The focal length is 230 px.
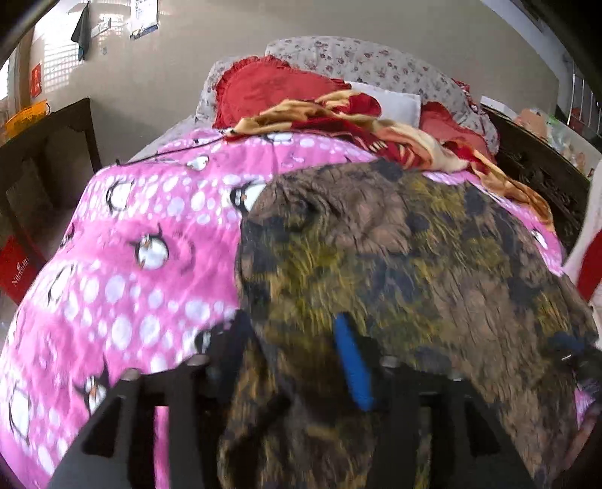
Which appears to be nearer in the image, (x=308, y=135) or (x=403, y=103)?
(x=308, y=135)

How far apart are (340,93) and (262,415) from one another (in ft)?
1.338

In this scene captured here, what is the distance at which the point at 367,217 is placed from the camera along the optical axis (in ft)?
0.627

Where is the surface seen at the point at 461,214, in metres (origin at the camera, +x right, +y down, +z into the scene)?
(0.186, -0.046, 0.199)

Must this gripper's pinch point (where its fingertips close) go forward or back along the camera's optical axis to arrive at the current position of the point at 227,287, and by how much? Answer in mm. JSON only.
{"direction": "forward", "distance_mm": 38}

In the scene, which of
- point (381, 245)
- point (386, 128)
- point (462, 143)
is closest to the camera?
point (381, 245)

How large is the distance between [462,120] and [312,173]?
985 millimetres

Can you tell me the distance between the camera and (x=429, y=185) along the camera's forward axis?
0.687ft

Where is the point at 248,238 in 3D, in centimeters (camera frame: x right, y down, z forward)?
(-3.2, -1.4, 17.1)

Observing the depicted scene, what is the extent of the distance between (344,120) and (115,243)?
0.315 meters

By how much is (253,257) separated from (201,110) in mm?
821

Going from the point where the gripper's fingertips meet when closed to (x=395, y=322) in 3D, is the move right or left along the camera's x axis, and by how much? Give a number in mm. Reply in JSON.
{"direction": "right", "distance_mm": 75}

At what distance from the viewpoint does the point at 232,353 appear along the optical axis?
8.4cm

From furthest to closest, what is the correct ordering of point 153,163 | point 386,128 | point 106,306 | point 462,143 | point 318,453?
point 462,143 > point 386,128 > point 153,163 > point 106,306 > point 318,453

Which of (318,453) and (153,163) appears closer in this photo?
(318,453)

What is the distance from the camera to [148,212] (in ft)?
0.662

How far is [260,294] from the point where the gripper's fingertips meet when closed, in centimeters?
2.7

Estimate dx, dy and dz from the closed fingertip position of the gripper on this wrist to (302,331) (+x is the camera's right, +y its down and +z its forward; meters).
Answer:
(0.007, 0.011, 0.007)

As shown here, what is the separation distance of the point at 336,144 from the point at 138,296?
28.1cm

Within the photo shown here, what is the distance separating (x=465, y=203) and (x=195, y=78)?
48.51 inches

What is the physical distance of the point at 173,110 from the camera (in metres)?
0.933

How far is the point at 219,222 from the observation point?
20.2cm

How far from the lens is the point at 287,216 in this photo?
0.185m

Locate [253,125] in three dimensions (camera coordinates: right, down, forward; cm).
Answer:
(-5.0, -17.5, 27.1)

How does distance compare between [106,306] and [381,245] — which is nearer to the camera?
[106,306]

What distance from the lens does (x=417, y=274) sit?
0.170m

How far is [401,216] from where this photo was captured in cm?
19.2
